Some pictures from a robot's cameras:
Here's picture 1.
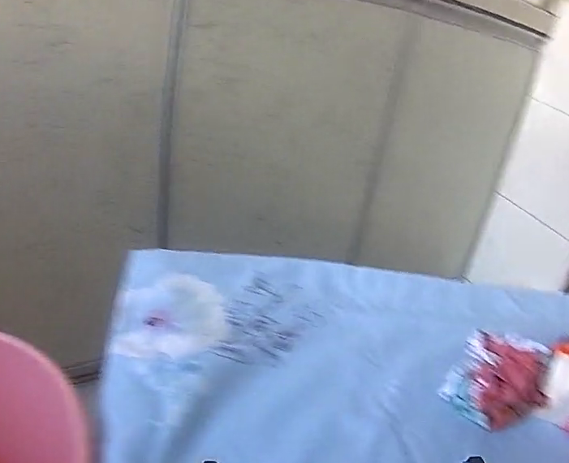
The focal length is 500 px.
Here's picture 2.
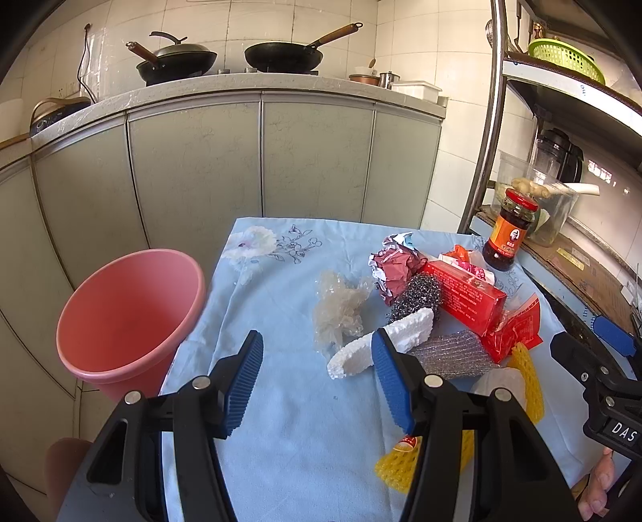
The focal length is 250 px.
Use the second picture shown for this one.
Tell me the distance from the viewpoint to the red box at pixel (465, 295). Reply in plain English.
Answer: Looks like 212 millimeters.
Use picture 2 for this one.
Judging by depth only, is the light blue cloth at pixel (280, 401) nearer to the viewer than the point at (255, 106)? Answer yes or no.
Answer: yes
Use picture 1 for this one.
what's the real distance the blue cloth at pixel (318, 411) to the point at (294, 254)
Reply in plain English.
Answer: Straight line: 668 millimeters.
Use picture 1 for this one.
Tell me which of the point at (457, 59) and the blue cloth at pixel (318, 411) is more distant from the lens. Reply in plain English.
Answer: The point at (457, 59), it's more distant.
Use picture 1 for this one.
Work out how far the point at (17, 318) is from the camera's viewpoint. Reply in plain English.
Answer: I'd say 715 millimeters.
